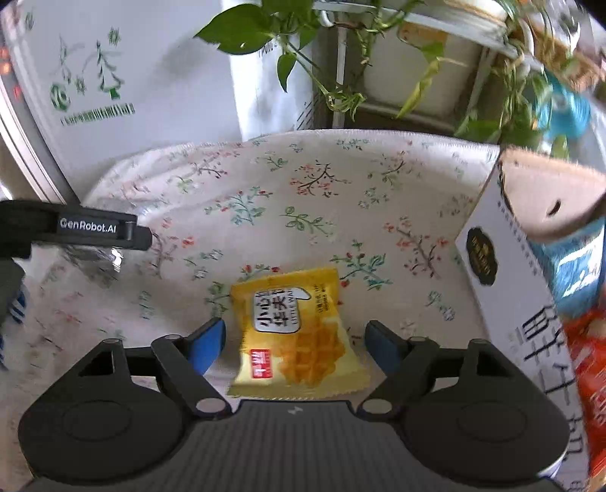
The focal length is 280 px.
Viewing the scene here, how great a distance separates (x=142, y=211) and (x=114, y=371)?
20.9 centimetres

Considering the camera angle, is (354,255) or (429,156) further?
(429,156)

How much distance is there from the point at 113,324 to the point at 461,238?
0.844 feet

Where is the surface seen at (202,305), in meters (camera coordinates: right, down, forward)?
(-0.060, 0.030, 0.174)

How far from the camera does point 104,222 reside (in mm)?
124

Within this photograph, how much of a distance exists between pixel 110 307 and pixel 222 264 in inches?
3.64

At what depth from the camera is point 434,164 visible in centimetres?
27.3

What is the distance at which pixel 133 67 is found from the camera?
0.751 ft

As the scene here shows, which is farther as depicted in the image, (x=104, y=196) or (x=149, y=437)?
(x=104, y=196)

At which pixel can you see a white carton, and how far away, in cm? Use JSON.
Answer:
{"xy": [519, 302], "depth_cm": 11.8}

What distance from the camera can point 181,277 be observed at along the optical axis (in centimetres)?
18.8

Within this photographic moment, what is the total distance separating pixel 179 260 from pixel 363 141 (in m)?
0.234

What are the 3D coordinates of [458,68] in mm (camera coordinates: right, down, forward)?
(285, -333, 345)

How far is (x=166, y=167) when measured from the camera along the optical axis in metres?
0.280

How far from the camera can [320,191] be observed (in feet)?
0.790

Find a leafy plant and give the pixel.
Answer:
[303,56]

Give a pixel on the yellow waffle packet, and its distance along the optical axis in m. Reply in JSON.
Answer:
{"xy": [297, 329], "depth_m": 0.144}

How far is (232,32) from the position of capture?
157 mm

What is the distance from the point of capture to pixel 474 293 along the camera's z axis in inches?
6.76

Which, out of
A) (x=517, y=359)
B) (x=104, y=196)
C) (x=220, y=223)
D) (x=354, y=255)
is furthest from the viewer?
(x=104, y=196)
